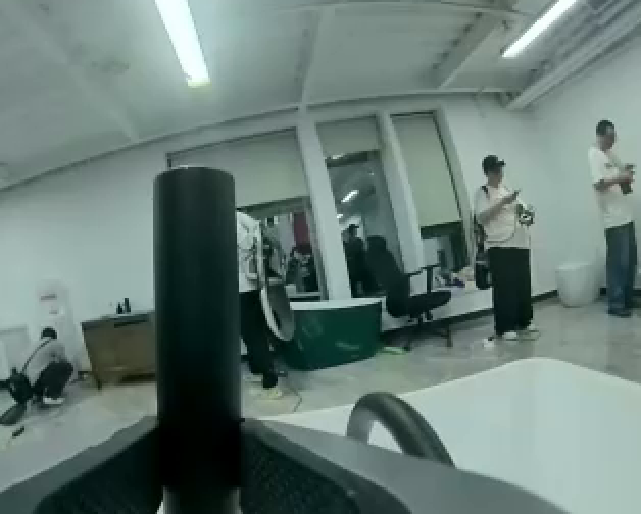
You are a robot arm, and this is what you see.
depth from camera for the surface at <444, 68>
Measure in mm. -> 3272 millimeters
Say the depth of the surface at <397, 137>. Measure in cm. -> 358.6 centimeters
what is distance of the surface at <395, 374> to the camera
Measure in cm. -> 239.7 centimeters
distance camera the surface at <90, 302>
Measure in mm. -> 2773 millimeters
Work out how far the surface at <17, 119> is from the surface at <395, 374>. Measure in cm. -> 398.1 centimeters
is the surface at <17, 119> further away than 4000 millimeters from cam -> no
